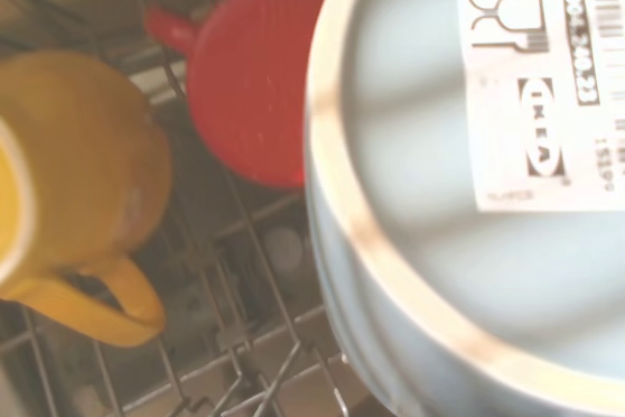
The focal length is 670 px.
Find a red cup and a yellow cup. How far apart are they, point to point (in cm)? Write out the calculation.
Red cup: at (253, 81), depth ≈ 25.1 cm
Yellow cup: at (78, 181), depth ≈ 25.6 cm
Difference across the image ≈ 7.7 cm
Depth difference = 25.6 - 25.1 = 0.5 cm
Distance = √(difference across the image² + depth difference²) = √(7.7² + 0.5²) = 7.7 cm
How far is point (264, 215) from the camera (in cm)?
34.2
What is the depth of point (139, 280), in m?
0.324
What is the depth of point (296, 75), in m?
0.252
